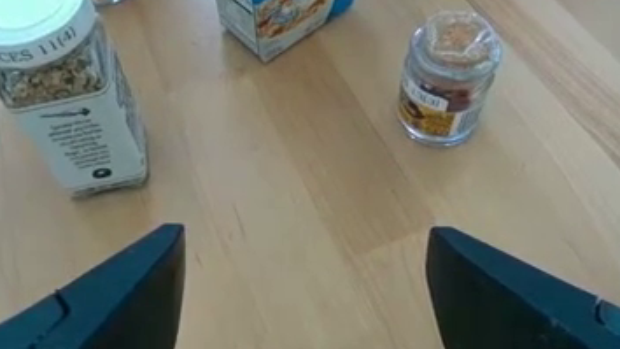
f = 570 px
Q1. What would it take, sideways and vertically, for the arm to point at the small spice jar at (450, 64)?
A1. 76 mm to the right; 7 mm up

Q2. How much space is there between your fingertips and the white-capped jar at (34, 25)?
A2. about 139 mm

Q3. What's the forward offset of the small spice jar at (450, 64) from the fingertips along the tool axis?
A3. about 147 mm

